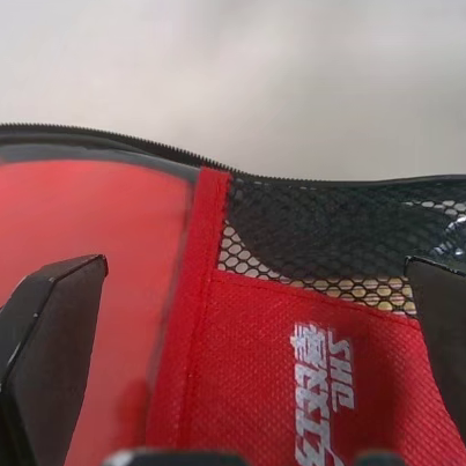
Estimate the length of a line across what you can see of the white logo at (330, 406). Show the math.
True size ≈ 1.2 cm
Edges: (296, 408), (354, 405)
Apparent size = √((354 - 296)² + (408 - 405)²) = 58 px
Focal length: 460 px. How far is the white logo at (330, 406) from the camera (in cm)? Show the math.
Depth = focal length × true size / apparent size = 460 × 1.2 / 58 = 9.5 cm
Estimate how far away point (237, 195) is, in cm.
13.6
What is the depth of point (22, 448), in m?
0.063
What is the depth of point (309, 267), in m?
0.124
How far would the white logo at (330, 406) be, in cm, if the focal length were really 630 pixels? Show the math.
Depth = focal length × true size / apparent size = 630 × 1.2 / 58 = 13.0 cm
